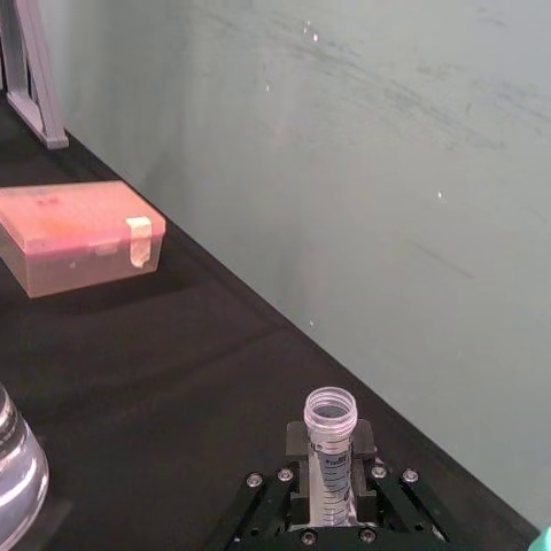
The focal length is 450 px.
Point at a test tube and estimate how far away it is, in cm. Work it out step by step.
Position in the image: (331, 416)
Opposite edges: (309, 456), (350, 456)
Size in pixels = 350 − 309 = 41 px
Physical size ≈ 1.4 cm
Distance from the camera = focal length × physical size / size in pixels = 450 × 1.4 / 41 = 15.4 cm
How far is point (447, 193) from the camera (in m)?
0.65
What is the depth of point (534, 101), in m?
0.55
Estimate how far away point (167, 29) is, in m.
0.95
